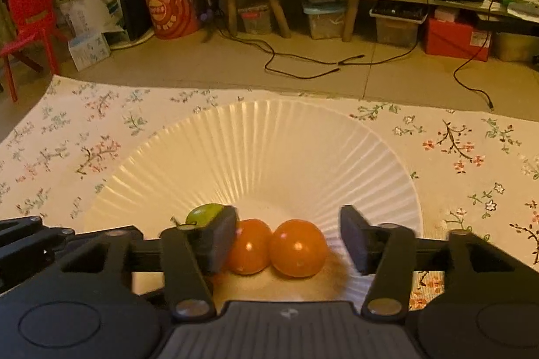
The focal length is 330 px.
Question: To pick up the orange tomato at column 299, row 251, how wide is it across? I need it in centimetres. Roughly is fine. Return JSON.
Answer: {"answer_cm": 3}

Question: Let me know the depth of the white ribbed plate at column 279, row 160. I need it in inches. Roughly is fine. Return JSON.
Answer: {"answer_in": 9}

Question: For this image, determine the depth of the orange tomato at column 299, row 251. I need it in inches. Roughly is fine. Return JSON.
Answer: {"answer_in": 6}

